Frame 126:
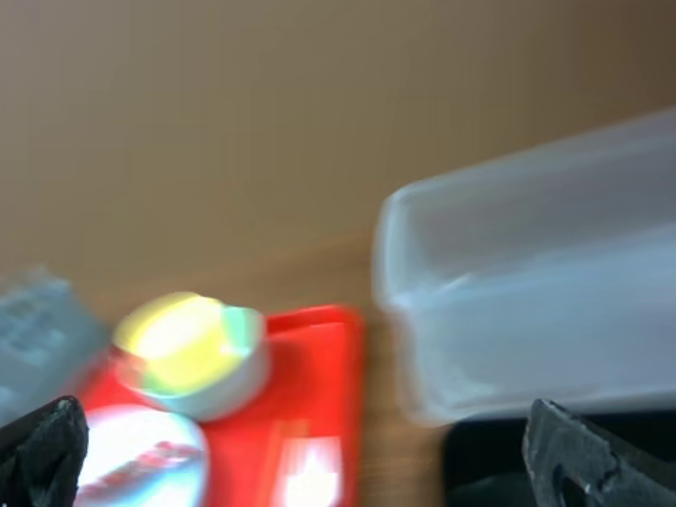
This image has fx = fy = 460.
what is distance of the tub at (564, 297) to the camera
375 mm.

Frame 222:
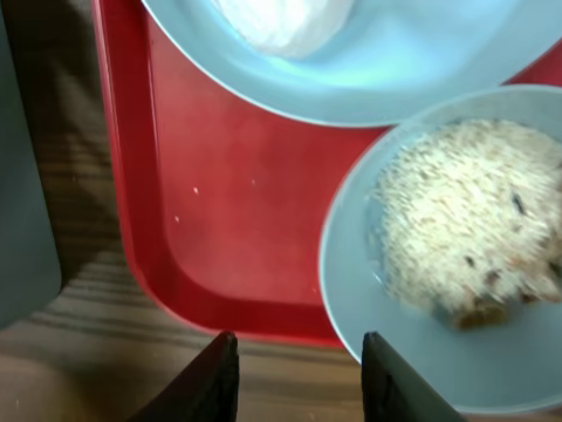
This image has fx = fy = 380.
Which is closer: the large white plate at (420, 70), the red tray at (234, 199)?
The large white plate.

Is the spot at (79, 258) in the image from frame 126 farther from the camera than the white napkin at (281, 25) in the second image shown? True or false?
True.

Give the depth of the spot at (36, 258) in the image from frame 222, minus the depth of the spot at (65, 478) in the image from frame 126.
116 mm.

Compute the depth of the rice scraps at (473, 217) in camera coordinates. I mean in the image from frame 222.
158 mm.

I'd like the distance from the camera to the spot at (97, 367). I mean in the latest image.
235 mm.

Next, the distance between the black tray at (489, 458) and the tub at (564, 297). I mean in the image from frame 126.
166 mm.

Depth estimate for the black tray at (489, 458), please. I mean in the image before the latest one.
264 mm.

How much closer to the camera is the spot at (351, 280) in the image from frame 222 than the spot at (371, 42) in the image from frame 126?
350 mm.

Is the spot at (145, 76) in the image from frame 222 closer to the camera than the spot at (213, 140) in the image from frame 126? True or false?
True.

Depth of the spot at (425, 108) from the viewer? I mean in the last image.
145 mm.

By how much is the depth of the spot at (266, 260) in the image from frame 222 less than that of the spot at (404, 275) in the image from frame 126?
125 mm.

